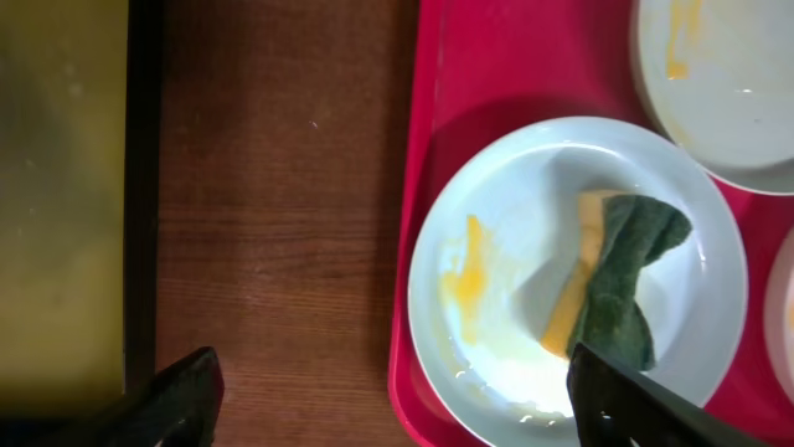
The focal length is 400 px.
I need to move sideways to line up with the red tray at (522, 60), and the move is 2.8 inches to the right.
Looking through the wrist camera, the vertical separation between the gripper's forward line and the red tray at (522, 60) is 2.2 inches up.
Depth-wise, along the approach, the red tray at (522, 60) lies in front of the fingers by 6.9 inches.
